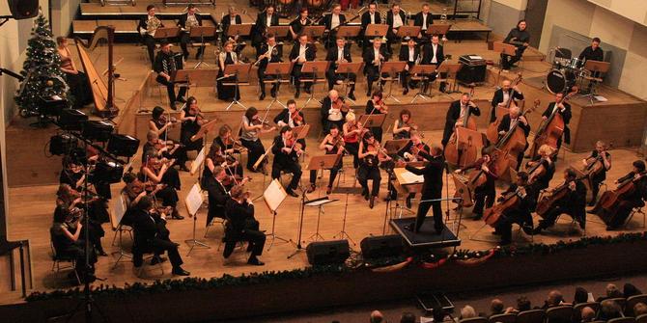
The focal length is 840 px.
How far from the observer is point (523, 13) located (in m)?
19.6

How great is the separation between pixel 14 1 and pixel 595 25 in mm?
12420

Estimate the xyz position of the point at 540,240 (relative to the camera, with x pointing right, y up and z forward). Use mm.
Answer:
(3327, -1215, 12891)

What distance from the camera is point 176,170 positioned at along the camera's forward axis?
1321 cm

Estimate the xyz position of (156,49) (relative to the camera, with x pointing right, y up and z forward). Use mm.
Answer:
(-3520, 2367, 17750)

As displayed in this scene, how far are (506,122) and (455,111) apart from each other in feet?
3.25

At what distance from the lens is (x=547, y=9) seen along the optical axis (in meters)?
19.4

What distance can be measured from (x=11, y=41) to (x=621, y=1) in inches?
445

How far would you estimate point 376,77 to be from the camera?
662 inches

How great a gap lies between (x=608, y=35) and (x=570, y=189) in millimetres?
6045

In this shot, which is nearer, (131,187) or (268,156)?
(131,187)

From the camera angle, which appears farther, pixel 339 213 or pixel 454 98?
pixel 454 98

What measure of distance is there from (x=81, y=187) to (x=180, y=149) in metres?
2.33

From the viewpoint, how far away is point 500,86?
18.0 meters

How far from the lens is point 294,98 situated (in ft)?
54.0

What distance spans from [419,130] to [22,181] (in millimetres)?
7599

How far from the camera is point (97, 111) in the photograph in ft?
46.6

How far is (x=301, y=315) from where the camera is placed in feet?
38.1

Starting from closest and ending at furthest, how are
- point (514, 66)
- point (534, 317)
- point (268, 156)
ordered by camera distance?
point (534, 317)
point (268, 156)
point (514, 66)

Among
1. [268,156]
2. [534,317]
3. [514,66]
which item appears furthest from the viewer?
[514,66]

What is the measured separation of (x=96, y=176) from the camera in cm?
1074

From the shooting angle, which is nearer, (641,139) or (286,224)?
(286,224)

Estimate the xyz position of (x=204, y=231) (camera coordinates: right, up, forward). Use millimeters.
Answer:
(-1773, -1048, 12492)
